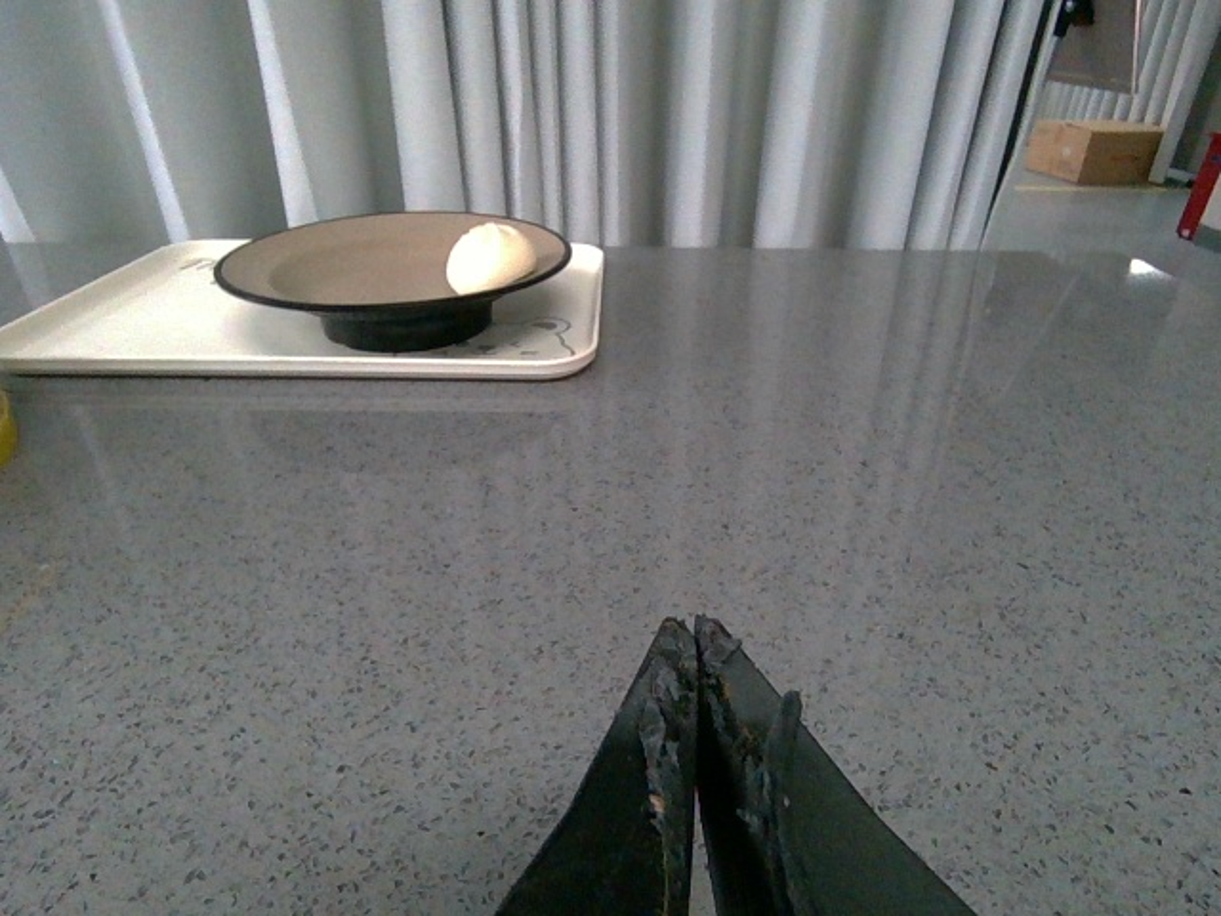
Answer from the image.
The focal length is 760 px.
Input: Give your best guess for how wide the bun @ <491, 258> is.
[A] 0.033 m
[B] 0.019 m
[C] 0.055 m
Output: [C]
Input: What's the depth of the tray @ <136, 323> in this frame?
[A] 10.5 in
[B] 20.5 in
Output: [B]
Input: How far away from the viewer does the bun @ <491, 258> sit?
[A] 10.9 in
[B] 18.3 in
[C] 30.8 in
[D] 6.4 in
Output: [B]
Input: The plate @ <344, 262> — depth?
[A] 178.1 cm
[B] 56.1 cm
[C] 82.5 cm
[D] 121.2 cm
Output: [B]
